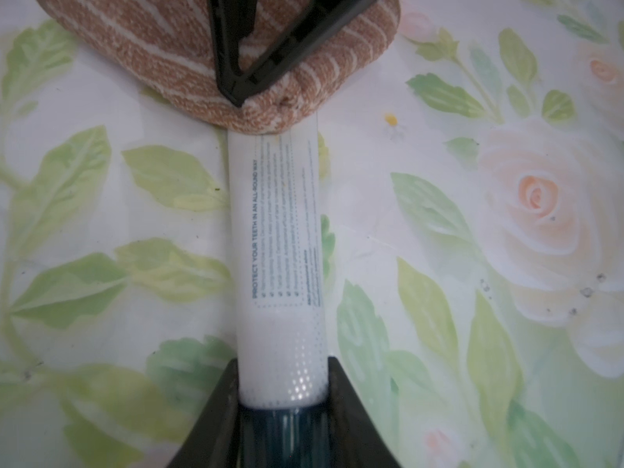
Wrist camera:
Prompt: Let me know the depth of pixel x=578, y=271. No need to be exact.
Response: Pixel x=578, y=271 lies at roughly 15 cm from the camera.

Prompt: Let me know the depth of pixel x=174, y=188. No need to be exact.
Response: Pixel x=174, y=188 lies at roughly 11 cm from the camera.

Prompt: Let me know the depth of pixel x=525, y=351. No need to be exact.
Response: Pixel x=525, y=351 lies at roughly 13 cm from the camera.

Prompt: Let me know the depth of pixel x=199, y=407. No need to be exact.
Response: Pixel x=199, y=407 lies at roughly 9 cm from the camera.

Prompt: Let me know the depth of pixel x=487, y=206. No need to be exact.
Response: Pixel x=487, y=206 lies at roughly 15 cm from the camera.

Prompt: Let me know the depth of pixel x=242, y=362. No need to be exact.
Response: Pixel x=242, y=362 lies at roughly 8 cm from the camera.

